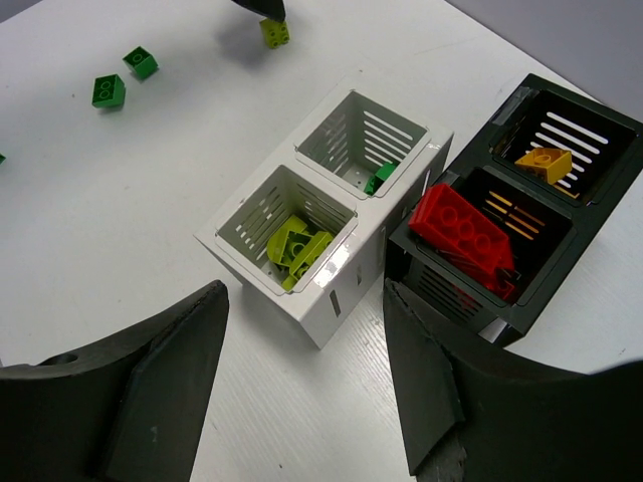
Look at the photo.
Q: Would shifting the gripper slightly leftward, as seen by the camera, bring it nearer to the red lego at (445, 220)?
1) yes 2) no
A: 2
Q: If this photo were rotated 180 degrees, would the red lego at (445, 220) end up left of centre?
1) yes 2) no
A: 1
